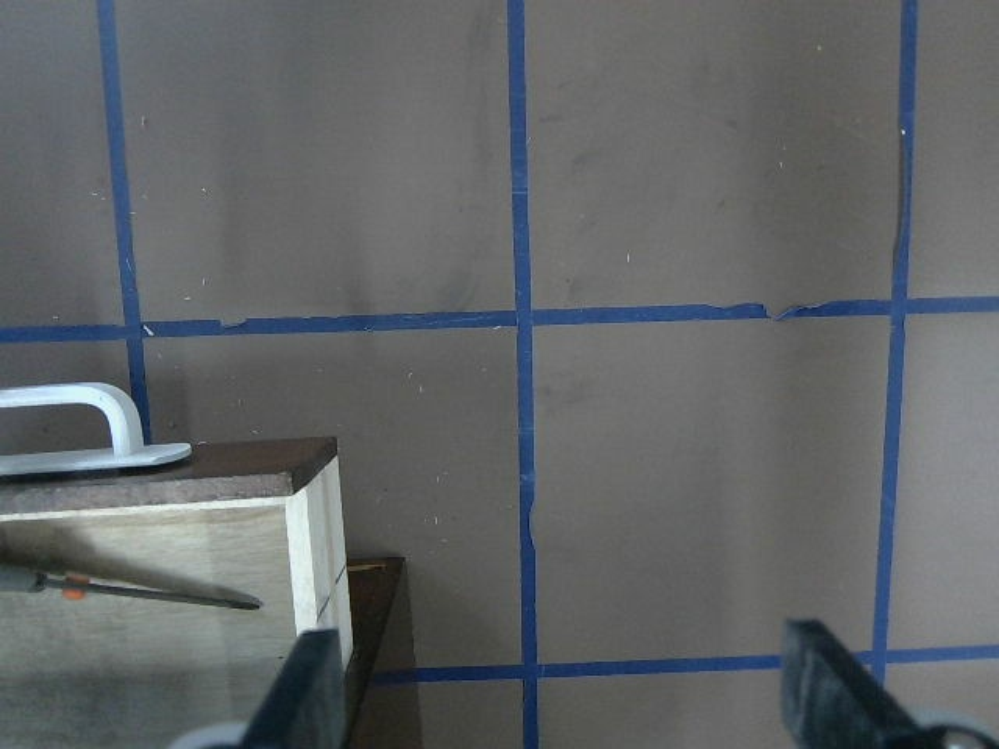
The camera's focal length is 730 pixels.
Prompt: Required end-effector translation to the handle at x=102, y=397? Reply in plain English.
Response: To get to the handle at x=102, y=397: 20cm left, 3cm up and 18cm forward.

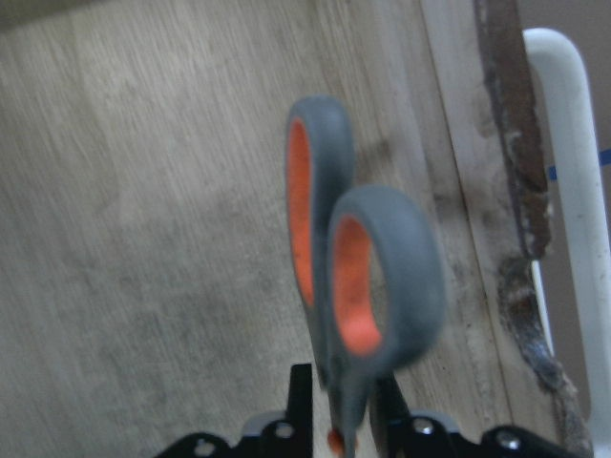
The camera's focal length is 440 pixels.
Prompt: Required end-effector translation to the scissors at x=340, y=221? Reply in plain English.
Response: To get to the scissors at x=340, y=221: 0cm left, 7cm up and 5cm back.

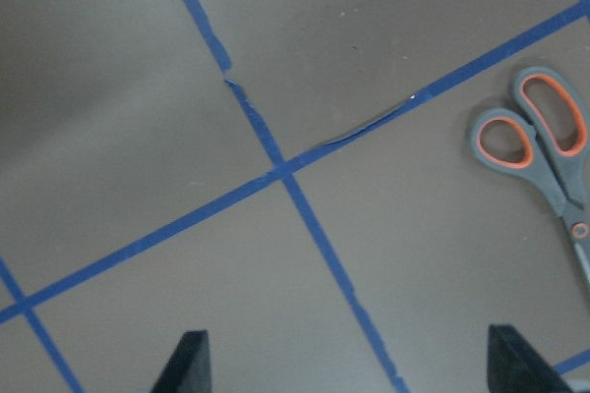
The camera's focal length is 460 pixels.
Prompt: Required end-effector translation to the scissors? Tell me briefly.
Response: To get to the scissors: 16cm right, 4cm up and 17cm forward.

